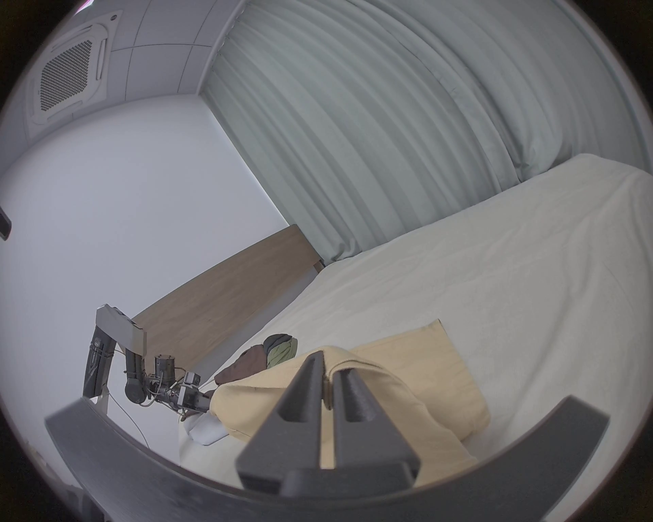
Operator: Which sits closer to the camera, the spot at <407, 234> or the spot at <263, 213>, in this frame?
Robot: spot at <407, 234>
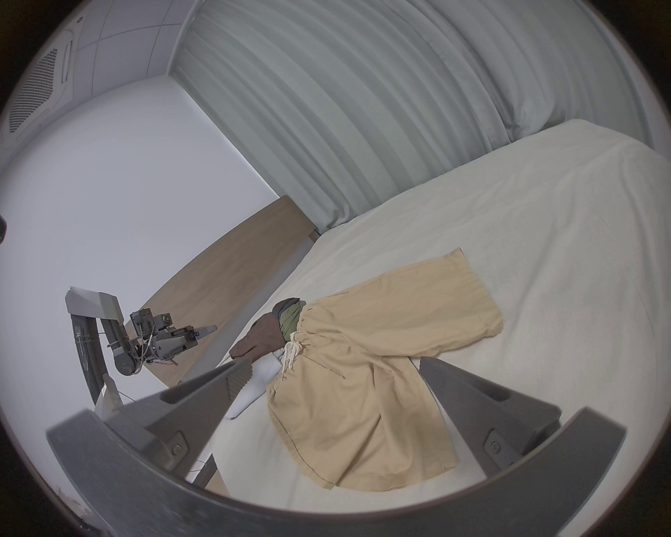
Operator: Which sits closer to the camera, the spot at <274, 243> or the spot at <411, 145>, in this frame?
Robot: spot at <411, 145>
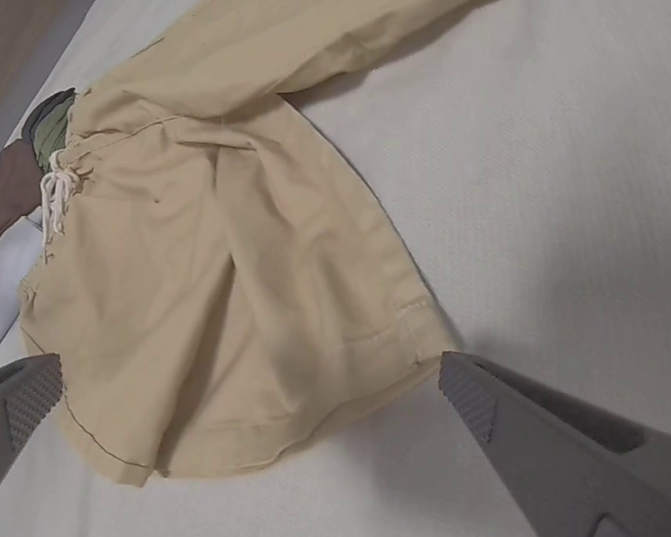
Operator: Which sits closer to the camera, the spot at <516, 326> or the spot at <102, 356>, in this frame?
Robot: spot at <516, 326>
